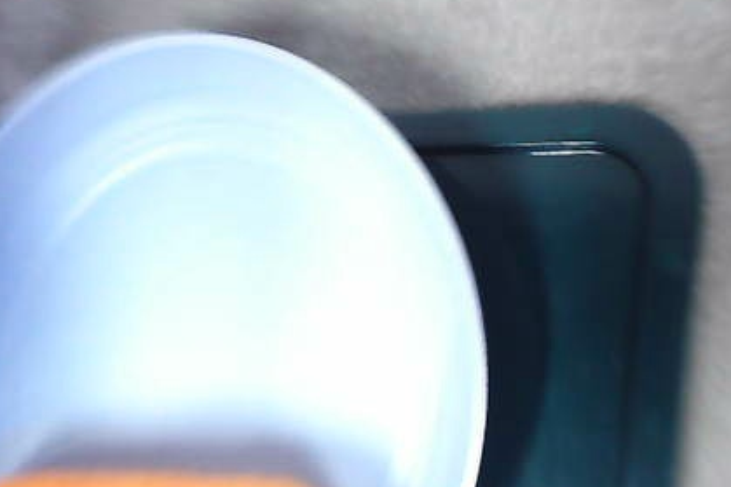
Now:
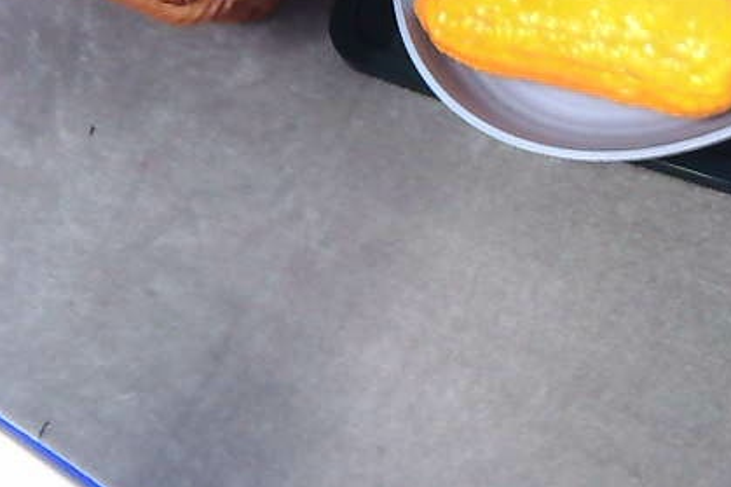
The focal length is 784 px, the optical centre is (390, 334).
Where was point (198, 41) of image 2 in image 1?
out of view
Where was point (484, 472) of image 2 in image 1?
out of view
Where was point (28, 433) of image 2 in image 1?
out of view
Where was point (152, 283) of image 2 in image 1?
out of view
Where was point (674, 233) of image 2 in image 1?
out of view
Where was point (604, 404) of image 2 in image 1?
out of view
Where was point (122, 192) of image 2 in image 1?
out of view
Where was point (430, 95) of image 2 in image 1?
out of view
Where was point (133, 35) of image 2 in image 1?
out of view
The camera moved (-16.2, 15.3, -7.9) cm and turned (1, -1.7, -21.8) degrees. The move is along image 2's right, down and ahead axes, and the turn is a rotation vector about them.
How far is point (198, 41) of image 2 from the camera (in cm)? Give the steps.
In image 1: out of view, so can't triangulate
Estimated depth ≈ 41.1 cm
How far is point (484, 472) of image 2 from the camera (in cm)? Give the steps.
In image 1: out of view, so can't triangulate
Estimated depth ≈ 30.8 cm
